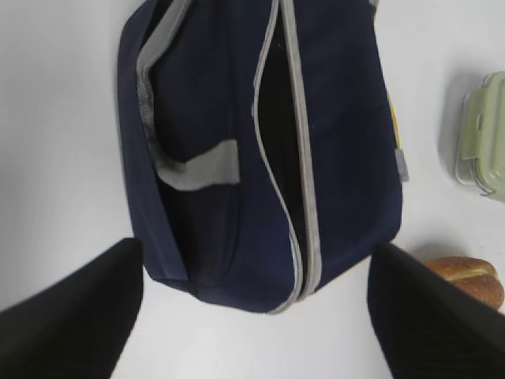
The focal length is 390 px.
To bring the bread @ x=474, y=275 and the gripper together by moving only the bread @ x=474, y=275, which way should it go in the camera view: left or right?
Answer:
left
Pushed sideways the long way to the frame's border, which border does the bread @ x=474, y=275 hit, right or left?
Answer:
left
